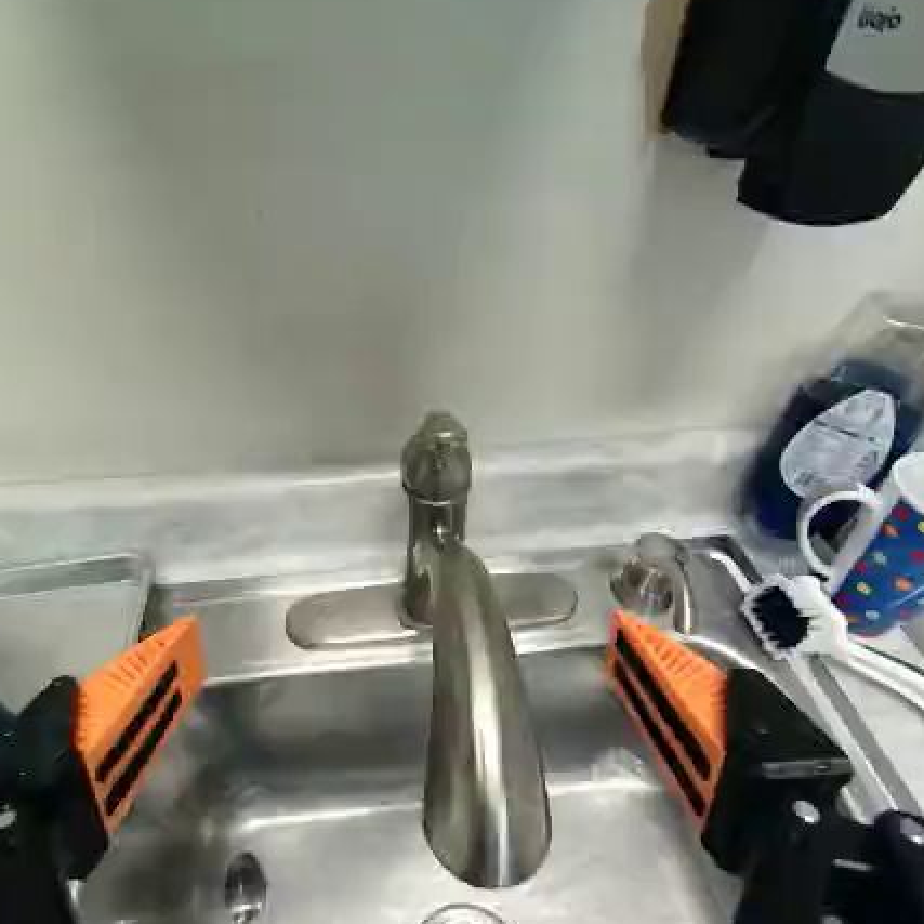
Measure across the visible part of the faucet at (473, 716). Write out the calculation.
Actual size ≈ 24.8 cm
Edges: (434, 414), (495, 886)
Size in the image = √((495 - 434)² + (886 - 414)²) = 476 px
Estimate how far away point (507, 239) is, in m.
0.354
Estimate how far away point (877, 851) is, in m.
0.101
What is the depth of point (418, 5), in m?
0.263
